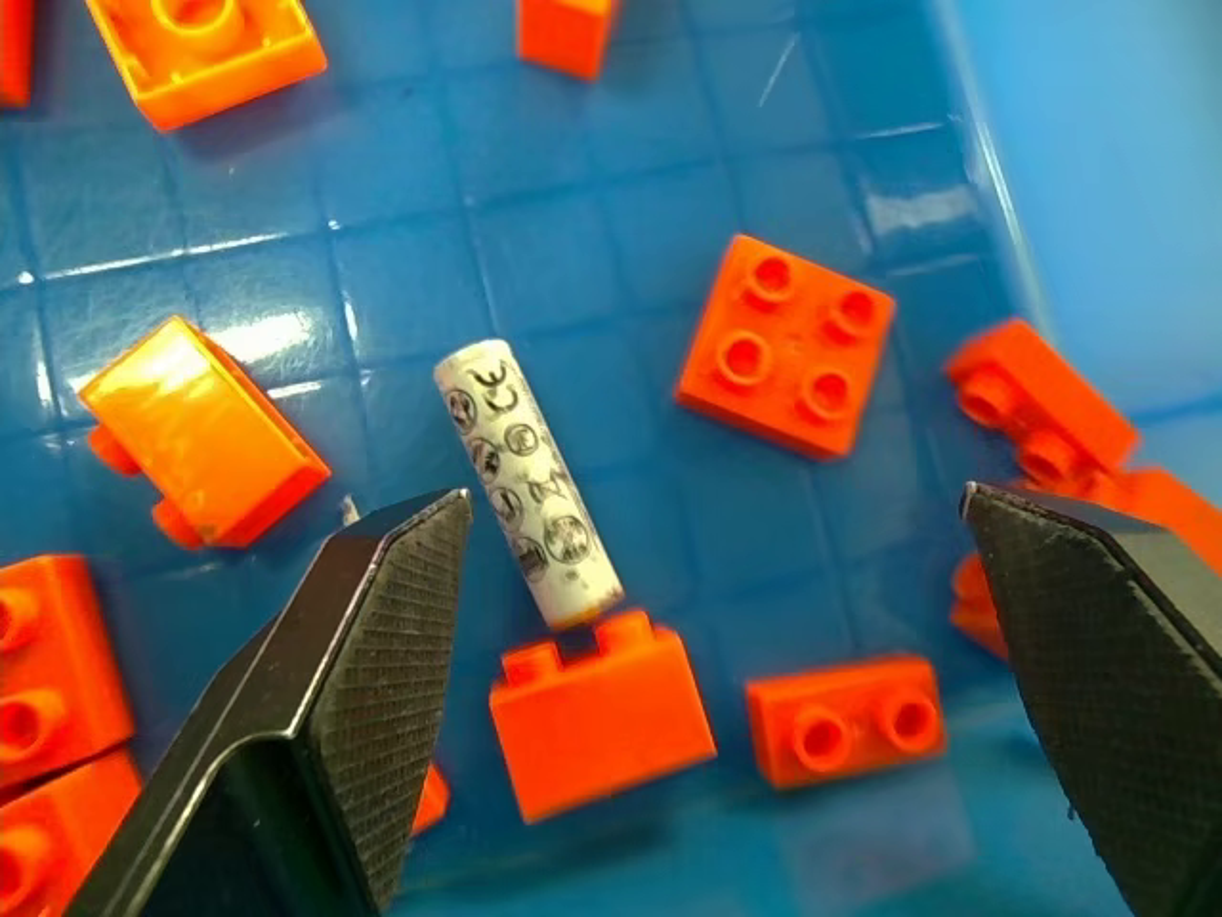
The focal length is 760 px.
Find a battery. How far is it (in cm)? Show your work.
Pixel: (527, 482)
Edges: (465, 349), (590, 617)
Span in pixels = sqrt((590 - 465)^2 + (617 - 349)^2) = 296 px
True span: about 5.0 cm
Distance = focal length * true span / span in pixels = 760 * 5.0 / 296 = 12.8 cm
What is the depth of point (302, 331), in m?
0.137
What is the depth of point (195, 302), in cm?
13.6
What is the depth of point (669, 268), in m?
0.146
